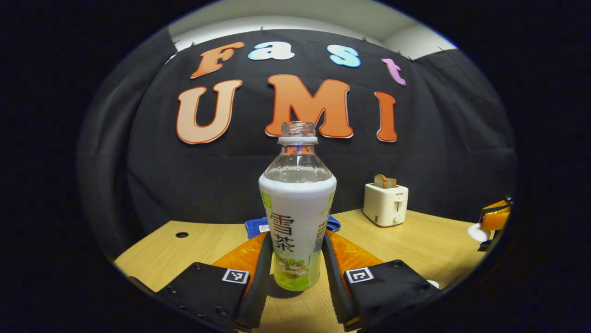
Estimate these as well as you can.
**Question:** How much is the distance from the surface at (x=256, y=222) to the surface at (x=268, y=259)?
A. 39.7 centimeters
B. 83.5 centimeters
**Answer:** A

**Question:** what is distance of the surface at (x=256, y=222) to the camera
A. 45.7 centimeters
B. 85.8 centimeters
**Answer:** A

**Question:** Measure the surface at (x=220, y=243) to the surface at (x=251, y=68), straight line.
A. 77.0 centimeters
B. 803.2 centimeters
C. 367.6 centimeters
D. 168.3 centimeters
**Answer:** A

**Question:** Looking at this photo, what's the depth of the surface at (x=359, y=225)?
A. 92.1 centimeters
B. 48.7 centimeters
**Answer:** B

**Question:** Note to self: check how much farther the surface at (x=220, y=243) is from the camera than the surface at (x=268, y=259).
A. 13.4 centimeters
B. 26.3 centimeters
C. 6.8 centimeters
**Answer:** B

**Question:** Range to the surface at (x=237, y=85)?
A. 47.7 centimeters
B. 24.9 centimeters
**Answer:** A

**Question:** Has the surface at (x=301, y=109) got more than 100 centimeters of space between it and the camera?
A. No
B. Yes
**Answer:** A

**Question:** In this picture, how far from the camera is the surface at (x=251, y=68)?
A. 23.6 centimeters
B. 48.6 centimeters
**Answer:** B

